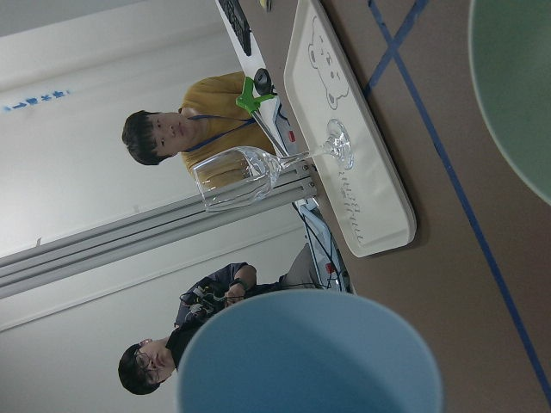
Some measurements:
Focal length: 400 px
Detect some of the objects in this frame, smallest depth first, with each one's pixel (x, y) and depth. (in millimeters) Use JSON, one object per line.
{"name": "light green bowl", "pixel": [510, 40], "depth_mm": 184}
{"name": "clear wine glass", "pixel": [237, 176], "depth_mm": 495}
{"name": "white tray", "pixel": [373, 210], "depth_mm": 504}
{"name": "green clamp", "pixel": [246, 101], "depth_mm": 1196}
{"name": "black computer mouse", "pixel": [262, 80], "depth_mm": 1211}

